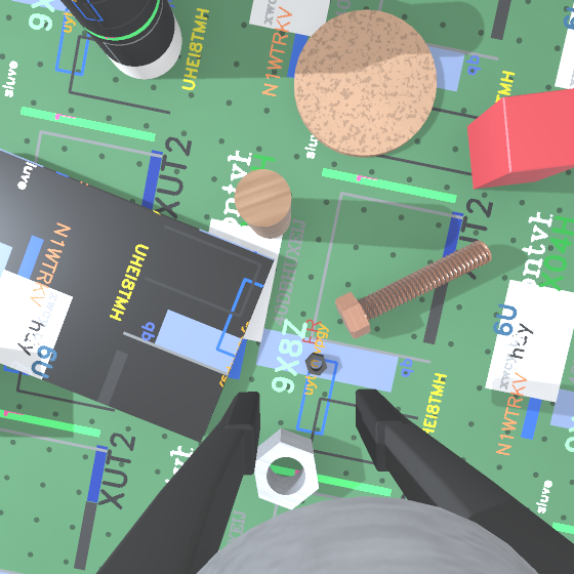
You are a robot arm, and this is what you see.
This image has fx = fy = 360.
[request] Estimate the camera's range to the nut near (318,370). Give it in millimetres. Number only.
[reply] 241
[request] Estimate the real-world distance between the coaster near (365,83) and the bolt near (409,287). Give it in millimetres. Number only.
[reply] 134
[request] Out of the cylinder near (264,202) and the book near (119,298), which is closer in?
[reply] cylinder
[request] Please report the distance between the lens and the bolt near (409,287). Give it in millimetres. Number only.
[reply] 226
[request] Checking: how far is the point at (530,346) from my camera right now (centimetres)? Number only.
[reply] 24.5
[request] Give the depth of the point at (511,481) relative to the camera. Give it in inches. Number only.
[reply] 9.8
